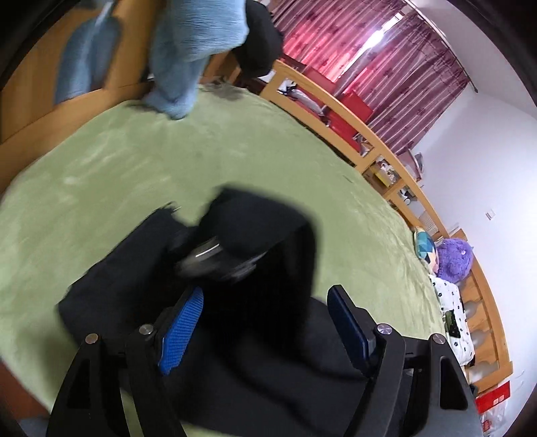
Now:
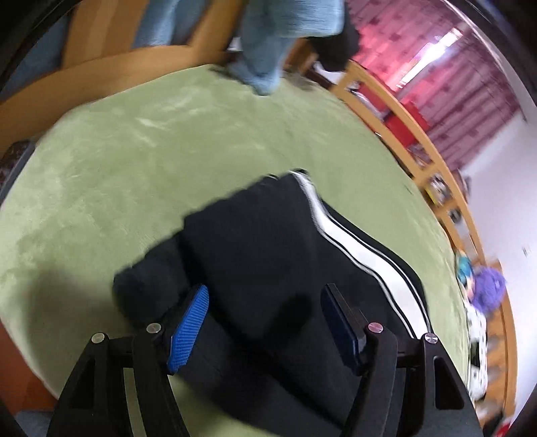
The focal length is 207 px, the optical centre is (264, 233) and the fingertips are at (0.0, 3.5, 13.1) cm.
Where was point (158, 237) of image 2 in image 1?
[80, 277]
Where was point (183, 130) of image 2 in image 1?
[97, 180]
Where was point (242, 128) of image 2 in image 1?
[148, 164]
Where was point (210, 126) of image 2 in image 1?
[119, 170]
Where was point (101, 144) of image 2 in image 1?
[37, 210]
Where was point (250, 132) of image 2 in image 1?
[156, 166]
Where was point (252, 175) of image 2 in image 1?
[154, 209]
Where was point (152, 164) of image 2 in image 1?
[73, 220]
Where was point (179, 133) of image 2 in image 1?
[93, 185]
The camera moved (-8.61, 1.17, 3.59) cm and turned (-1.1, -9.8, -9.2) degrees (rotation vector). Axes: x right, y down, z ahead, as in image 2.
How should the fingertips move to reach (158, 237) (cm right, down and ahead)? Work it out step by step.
Same point in image 1: (80, 277)
Lens distortion: too large to triangulate
Estimated depth ≈ 14.1 cm
Right of the camera ≈ -8.0 cm
Down from the camera ≈ 0.3 cm
From the fingertips = (right, down, depth) − fingertips = (-8.0, 0.3, 14.1) − (0.0, 3.5, 13.1) = (-8.0, -3.2, 1.0) cm
Between the fingers? no
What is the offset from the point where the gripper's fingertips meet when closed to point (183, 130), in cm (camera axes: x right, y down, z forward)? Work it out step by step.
Same point in image 1: (97, 180)
Lens distortion: too large to triangulate
Estimated depth ≈ 21.3 cm
Right of the camera ≈ -9.7 cm
Down from the camera ≈ -12.4 cm
From the fingertips = (right, down, depth) − fingertips = (-9.7, -12.4, 21.3) − (0.0, 3.5, 13.1) = (-9.7, -15.9, 8.2) cm
Between the fingers? no
